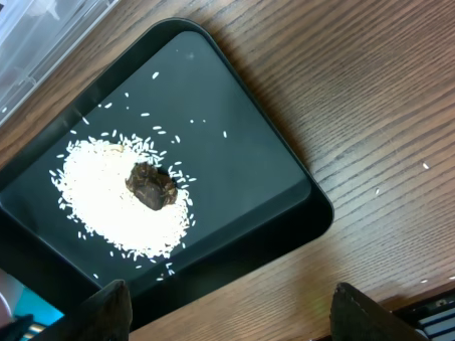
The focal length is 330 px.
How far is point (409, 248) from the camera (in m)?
0.302
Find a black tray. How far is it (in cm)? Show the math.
Location: (262, 217)
Edges: (62, 112), (224, 284)
Size in the image = √((224 − 62)² + (284 − 112)²) = 236 px
True size ≈ 19.7 cm
Distance = focal length × true size ÷ size in the image = 330 × 19.7 ÷ 236 = 27.5 cm
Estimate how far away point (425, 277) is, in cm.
31.8
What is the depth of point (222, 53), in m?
0.225
